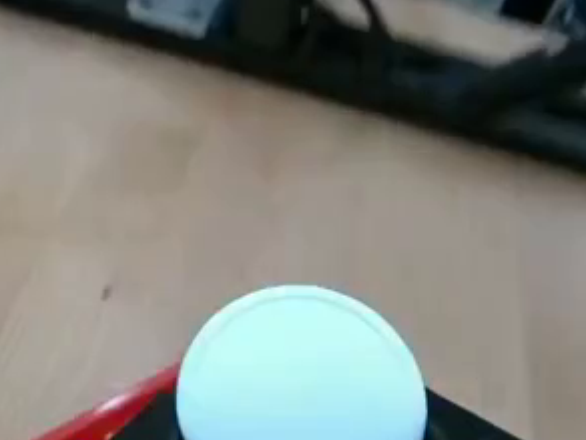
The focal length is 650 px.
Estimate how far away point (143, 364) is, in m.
0.272
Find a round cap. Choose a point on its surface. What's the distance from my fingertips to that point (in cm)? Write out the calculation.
Where the fingertips would meet: at (286, 409), depth ~ 11.0 cm
Round cap: at (298, 386), depth ~ 9.0 cm
Forward = object depth - fingertip depth = 9.0 - 11.0 = -2.0 cm
Right of the fingertips ~ 0.0 cm
Down from the fingertips ~ -0.6 cm
Distance = sqrt(forward**2 + right**2 + down**2) = sqrt((-2.0)**2 + 0.0**2 + (-0.6)**2) = 2.1 cm
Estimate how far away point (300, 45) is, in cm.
40.2
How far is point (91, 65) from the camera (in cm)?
39.1
